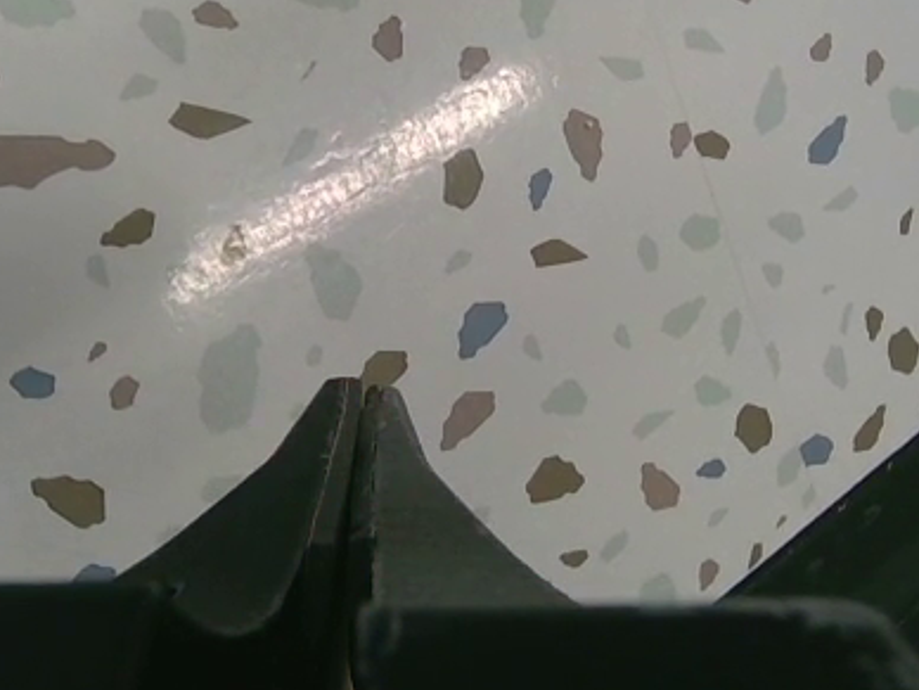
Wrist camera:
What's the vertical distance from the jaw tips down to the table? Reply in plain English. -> To bring its tips level with the table, the hand must descend 3.5 inches.
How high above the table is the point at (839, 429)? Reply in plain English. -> Relative to the table, the height of the point at (839, 429) is 0.0 inches.
